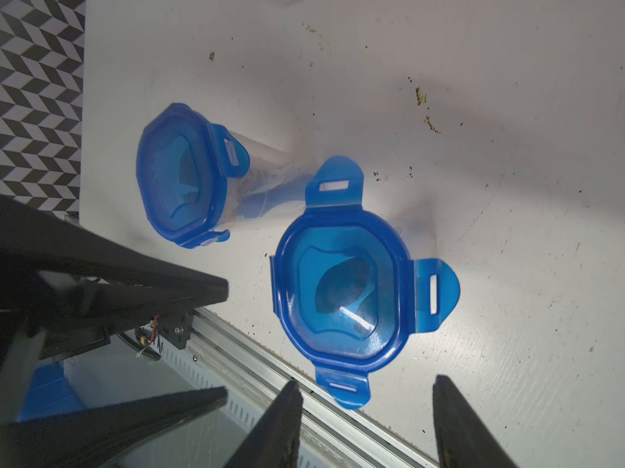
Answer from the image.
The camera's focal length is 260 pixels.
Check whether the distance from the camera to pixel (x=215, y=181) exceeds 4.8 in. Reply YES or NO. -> YES.
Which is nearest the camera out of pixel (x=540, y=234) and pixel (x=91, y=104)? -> Pixel (x=540, y=234).
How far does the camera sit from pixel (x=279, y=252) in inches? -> 6.0 in.
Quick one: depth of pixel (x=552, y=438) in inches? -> 7.4 in.
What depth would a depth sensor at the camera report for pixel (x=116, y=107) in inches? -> 19.7 in.
